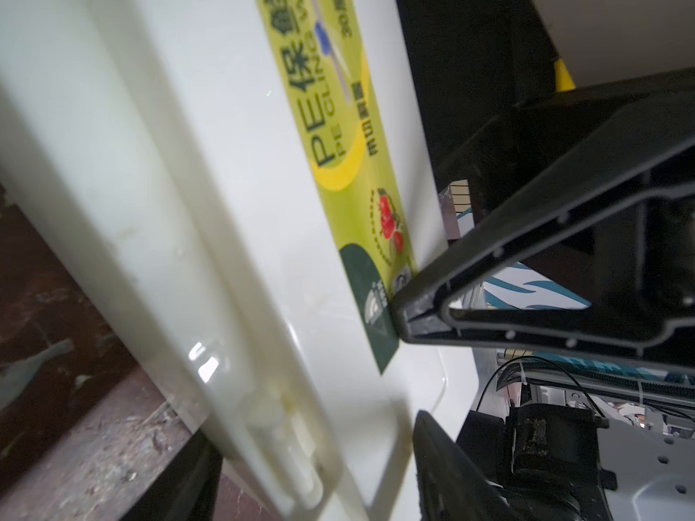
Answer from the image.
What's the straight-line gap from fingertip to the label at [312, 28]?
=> Around 10.1 cm, I'd say.
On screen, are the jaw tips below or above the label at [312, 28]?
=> The jaw tips appear below the label at [312, 28] in the image.
